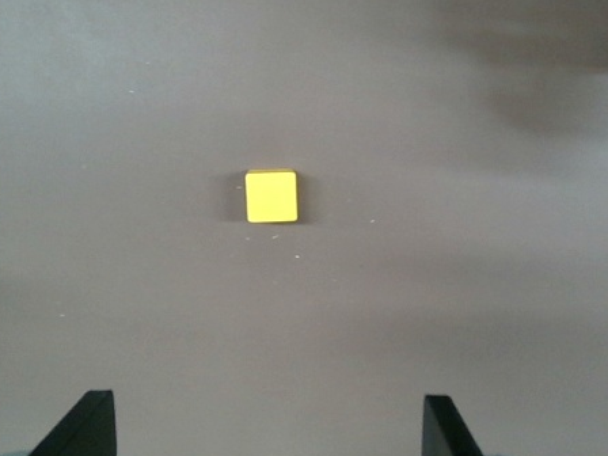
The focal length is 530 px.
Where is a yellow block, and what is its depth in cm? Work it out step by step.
Position in the image: (270, 187)
Edge pixels: (272, 170), (272, 221)
Size in the image = 221 - 170 = 51 px
True size ≈ 5.2 cm
Distance from the camera = focal length · true size / size in the image = 530 · 5.2 / 51 = 54.0 cm
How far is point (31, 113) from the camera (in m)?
0.552
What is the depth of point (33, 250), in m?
0.577
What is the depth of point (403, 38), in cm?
55.6
